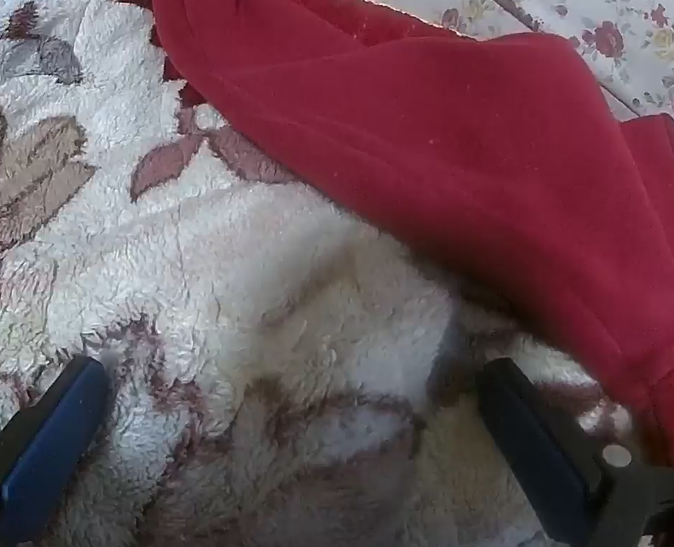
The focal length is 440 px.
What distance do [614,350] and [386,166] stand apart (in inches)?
3.44

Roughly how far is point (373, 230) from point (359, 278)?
0.018 meters

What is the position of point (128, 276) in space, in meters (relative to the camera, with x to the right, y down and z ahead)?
(-0.064, 0.002, 0.123)

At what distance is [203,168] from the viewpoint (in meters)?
0.159

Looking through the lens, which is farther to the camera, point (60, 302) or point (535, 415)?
point (60, 302)

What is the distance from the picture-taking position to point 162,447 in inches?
3.58

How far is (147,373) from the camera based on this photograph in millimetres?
104

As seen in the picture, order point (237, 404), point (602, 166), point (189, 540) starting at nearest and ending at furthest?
1. point (189, 540)
2. point (237, 404)
3. point (602, 166)

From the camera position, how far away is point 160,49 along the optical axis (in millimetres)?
201

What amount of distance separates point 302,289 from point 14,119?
159 millimetres

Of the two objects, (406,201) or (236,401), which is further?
(406,201)

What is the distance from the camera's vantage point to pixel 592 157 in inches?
4.78

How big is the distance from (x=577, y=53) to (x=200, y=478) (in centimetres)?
20.2

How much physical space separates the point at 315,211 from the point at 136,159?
80 mm

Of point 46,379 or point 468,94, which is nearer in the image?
point 46,379

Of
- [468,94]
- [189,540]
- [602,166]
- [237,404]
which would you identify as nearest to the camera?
[189,540]

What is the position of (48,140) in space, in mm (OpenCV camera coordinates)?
(-127, -57, 157)

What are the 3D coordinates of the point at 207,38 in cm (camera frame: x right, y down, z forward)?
(-6.4, -11.8, 19.1)

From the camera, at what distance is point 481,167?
12.8cm

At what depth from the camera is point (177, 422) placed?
3.76 inches

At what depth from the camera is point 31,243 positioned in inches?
4.92

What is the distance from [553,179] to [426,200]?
0.042 metres

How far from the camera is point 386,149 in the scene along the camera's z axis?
0.136 meters
